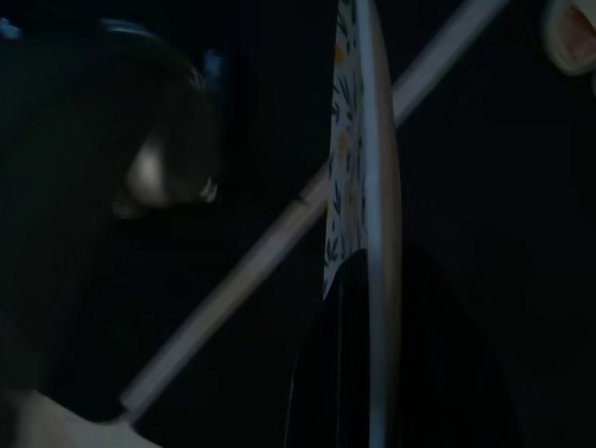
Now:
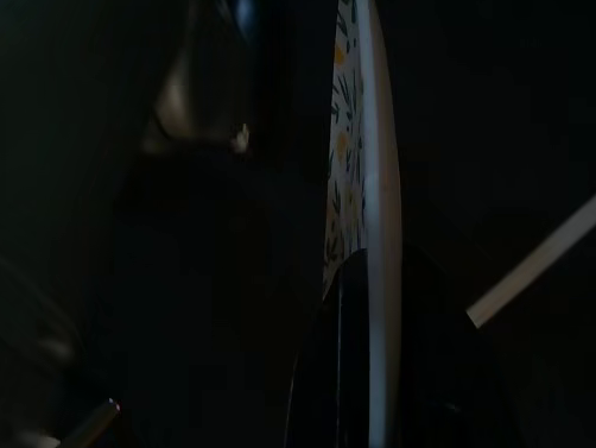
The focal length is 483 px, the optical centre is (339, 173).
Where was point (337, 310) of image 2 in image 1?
on the gripper
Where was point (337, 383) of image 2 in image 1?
on the gripper
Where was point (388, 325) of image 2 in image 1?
on the gripper
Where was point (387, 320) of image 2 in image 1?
on the gripper
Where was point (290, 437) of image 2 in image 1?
on the gripper
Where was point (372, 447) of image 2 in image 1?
on the gripper
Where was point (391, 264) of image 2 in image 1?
on the gripper
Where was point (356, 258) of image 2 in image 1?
on the gripper
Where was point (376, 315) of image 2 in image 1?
on the gripper
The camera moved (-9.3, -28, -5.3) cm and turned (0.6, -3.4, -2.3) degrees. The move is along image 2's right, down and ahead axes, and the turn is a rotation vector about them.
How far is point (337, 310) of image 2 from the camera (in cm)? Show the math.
In image 1: it moves with the camera, so can't triangulate
Depth ~ 7.3 cm
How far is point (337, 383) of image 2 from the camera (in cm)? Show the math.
In image 1: it moves with the camera, so can't triangulate
Depth ~ 6.6 cm
